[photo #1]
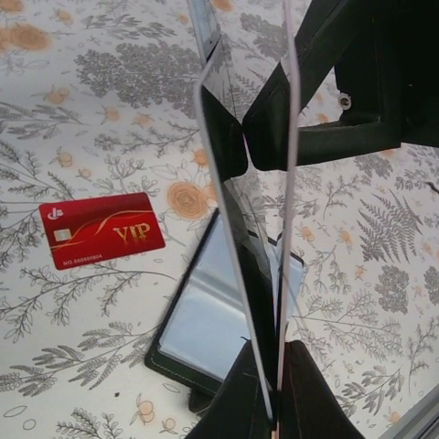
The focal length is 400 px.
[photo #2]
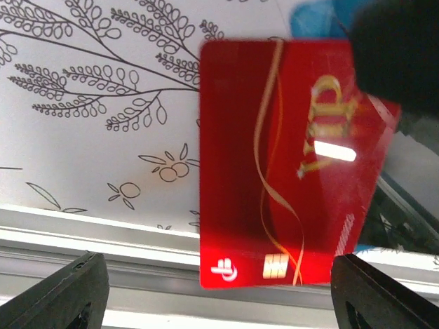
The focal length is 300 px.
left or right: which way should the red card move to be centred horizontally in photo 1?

right

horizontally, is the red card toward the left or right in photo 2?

right

